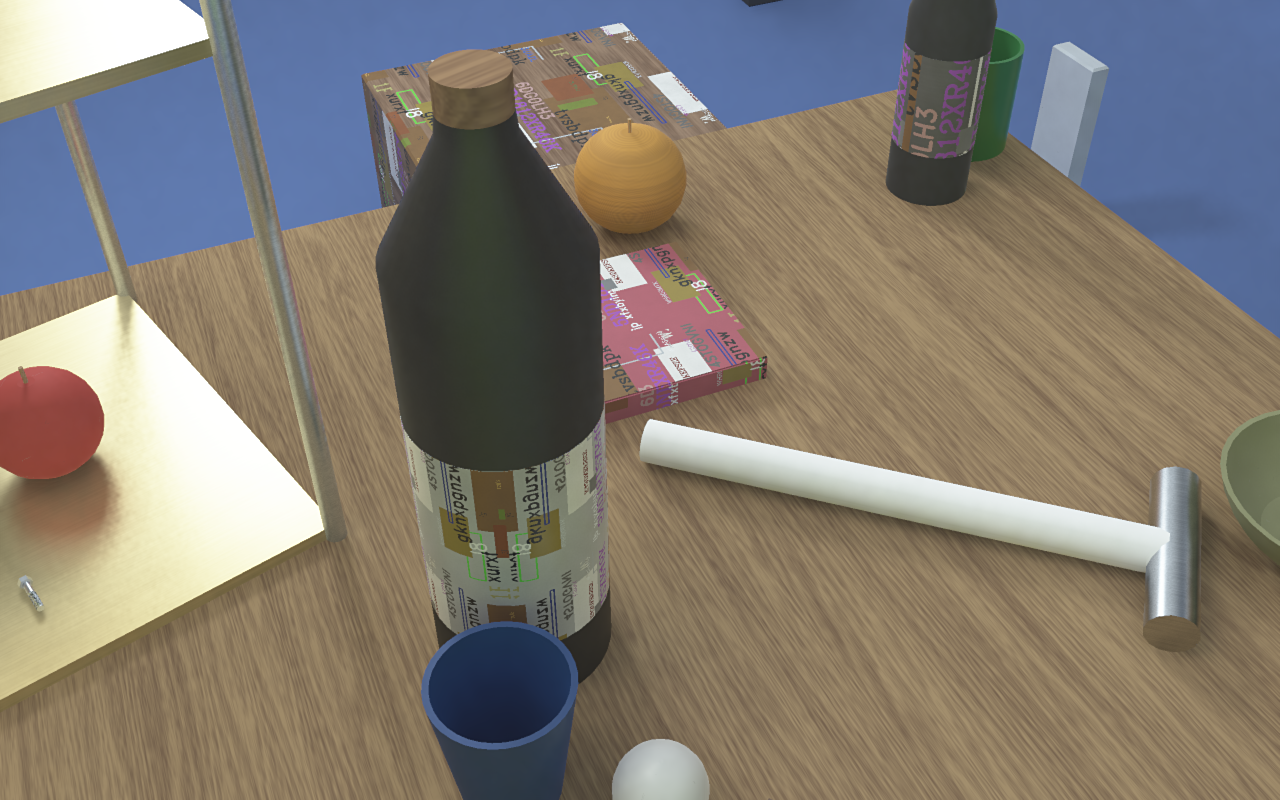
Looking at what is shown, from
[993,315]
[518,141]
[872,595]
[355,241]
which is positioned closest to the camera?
[518,141]

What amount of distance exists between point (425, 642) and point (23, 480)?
26.4cm

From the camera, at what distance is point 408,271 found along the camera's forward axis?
1.607 feet

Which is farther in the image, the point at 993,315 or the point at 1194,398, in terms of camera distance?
the point at 993,315

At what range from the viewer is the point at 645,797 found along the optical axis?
21.85 inches

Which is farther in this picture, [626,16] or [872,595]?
[626,16]

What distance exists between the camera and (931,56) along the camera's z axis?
0.896 metres

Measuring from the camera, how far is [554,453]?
53.8 cm

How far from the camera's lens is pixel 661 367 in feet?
2.629

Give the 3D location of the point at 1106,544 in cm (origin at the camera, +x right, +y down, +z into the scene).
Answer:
(24.3, 7.5, 68.5)

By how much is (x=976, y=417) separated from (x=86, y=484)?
0.518 metres

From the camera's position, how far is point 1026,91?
2.964 m

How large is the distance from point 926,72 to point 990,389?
23.9cm

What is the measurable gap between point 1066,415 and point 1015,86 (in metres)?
0.317

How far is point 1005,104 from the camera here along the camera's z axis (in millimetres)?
992

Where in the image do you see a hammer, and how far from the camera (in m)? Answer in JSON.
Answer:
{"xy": [979, 514], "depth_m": 0.701}

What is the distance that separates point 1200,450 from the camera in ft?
2.521

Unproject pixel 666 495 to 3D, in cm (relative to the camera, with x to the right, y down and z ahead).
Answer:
(1.5, 5.4, 74.3)

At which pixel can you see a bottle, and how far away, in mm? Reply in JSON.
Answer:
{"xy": [500, 371], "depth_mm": 501}
